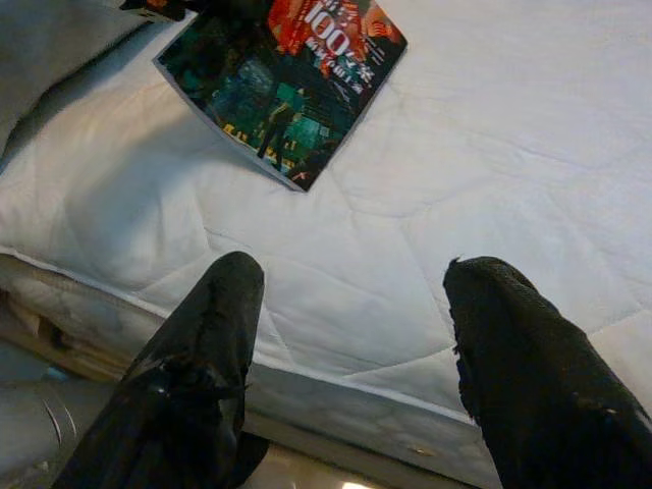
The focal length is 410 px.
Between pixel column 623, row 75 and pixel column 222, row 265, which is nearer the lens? Pixel column 222, row 265.
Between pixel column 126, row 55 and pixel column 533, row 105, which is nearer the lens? Pixel column 533, row 105.
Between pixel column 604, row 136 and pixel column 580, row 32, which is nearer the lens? Pixel column 604, row 136.
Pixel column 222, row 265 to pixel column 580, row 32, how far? 18.1 in.
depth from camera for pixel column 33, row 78 15.0 in.
